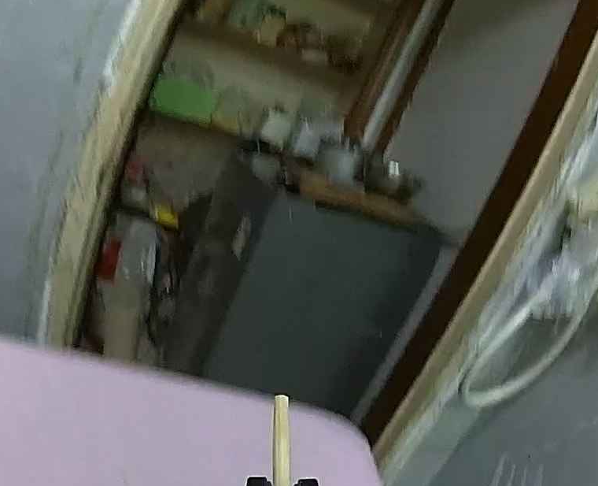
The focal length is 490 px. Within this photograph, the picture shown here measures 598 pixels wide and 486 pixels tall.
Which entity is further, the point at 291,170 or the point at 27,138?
the point at 291,170

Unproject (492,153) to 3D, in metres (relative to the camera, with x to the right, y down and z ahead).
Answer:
(0.512, -0.262, 1.226)

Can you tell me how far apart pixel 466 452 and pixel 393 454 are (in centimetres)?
16.0

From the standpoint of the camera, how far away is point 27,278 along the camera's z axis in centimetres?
63.9

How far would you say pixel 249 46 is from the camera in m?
1.89

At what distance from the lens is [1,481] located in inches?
10.57

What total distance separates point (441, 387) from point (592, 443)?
329 mm

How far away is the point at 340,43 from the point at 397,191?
37.68 inches

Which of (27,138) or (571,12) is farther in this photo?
(571,12)

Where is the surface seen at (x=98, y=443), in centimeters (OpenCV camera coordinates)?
(-16.5, 15.6, 34.7)

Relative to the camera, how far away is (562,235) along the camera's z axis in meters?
0.82

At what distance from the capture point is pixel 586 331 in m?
0.76

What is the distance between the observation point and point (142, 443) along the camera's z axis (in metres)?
0.37

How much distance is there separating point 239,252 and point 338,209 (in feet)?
0.85

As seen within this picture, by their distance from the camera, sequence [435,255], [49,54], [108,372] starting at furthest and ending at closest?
1. [435,255]
2. [49,54]
3. [108,372]

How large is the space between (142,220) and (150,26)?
3.981 feet

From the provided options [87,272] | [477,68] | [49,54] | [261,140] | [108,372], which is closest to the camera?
[108,372]

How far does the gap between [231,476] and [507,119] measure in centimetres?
117.2

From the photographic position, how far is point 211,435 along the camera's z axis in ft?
1.36

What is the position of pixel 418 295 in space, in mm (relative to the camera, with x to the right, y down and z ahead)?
(326, 136, 1299)

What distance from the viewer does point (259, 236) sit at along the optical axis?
109.7 centimetres

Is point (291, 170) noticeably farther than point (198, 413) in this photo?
Yes

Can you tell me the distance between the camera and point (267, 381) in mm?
1255
